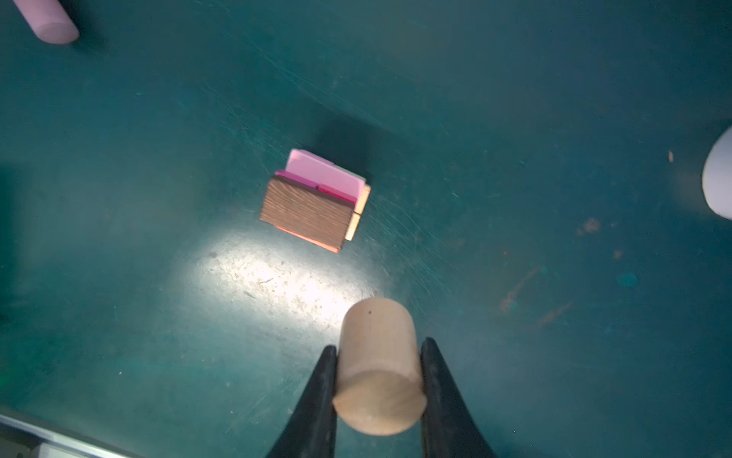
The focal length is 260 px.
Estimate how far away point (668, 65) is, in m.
0.223
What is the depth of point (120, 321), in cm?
27.1
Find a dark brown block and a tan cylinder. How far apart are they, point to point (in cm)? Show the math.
Dark brown block: at (303, 210), depth ≈ 17.5 cm
Tan cylinder: at (379, 401), depth ≈ 7.7 cm
Difference across the image ≈ 7.2 cm
Depth difference = 17.5 - 7.7 = 9.8 cm
Distance = √(difference across the image² + depth difference²) = √(7.2² + 9.8²) = 12.2 cm
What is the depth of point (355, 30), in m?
0.220
